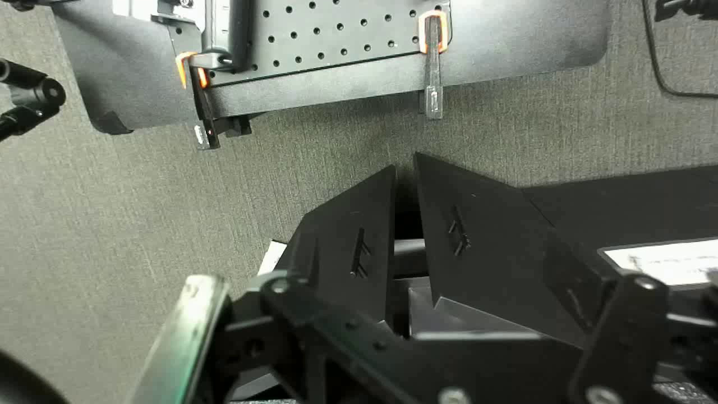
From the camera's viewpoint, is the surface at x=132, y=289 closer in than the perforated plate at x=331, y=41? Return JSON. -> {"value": false}
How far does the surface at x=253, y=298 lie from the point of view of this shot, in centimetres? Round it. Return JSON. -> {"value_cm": 12}
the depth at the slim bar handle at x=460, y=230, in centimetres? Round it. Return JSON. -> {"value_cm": 68}
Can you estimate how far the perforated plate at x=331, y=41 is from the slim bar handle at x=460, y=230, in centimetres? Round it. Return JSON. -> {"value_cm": 37}
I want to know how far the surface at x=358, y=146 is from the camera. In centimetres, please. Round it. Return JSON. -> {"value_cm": 127}
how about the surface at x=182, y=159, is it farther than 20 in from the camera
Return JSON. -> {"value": true}
